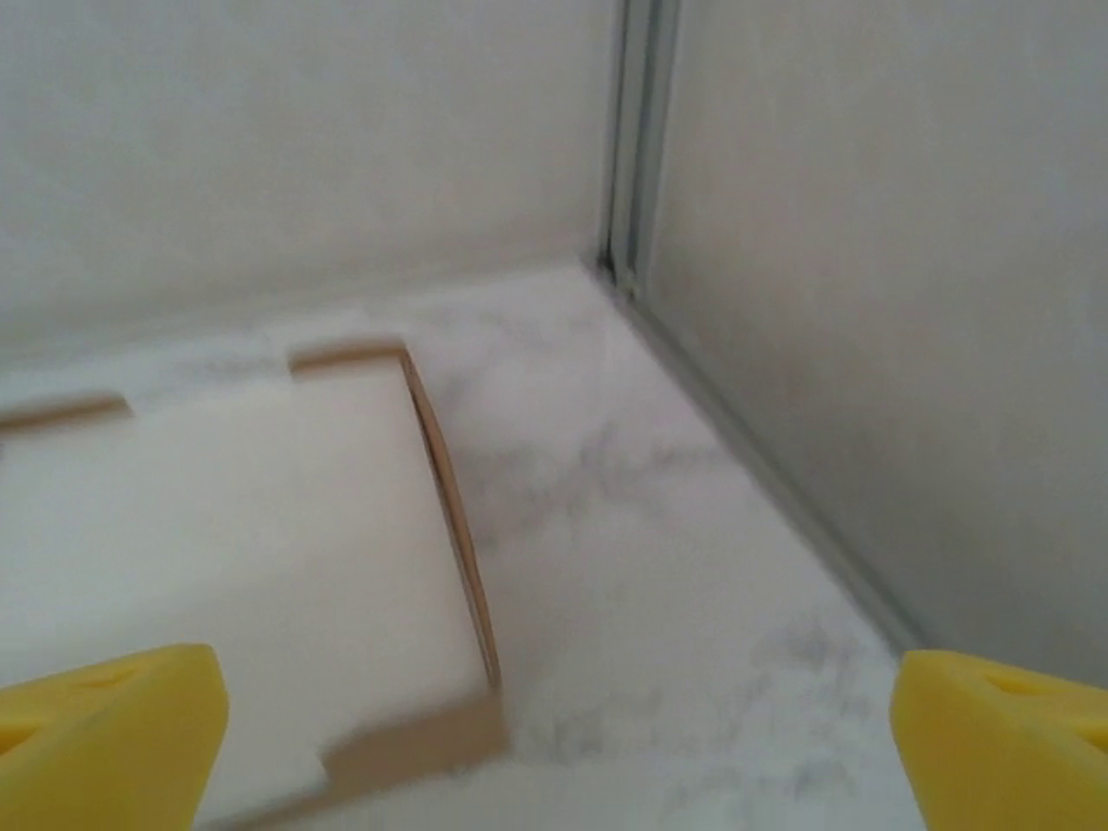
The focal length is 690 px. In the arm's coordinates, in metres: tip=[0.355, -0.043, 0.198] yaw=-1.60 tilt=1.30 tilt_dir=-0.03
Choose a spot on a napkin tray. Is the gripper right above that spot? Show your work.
Napkin tray: at (454, 521)
Where the gripper would land: below the picture
Gap right in the picture ≈ -0.045 m
Gap up in the picture ≈ 0.148 m
Picture right, in the arm's axes = (cos(yaw), sin(yaw)) = (cos(-1.60), sin(-1.60)) = (-0.029, -1.000)
Picture up, in the arm's axes = (-sin(yaw), cos(yaw)) = (1.000, -0.029)
Move = gap right × picture right + gap up × picture up = -0.045 × (-0.029, -1.000) + 0.148 × (1.000, -0.029) = (0.149, 0.041) m
Goal = tip + move = (0.355, -0.043) + (0.149, 0.041) = (0.504, -0.002) m
Distance to move = √(0.149² + 0.041²) = 0.155 m
Lined up (within 0.02 m)? 0.155 ≥ 0.02, so no
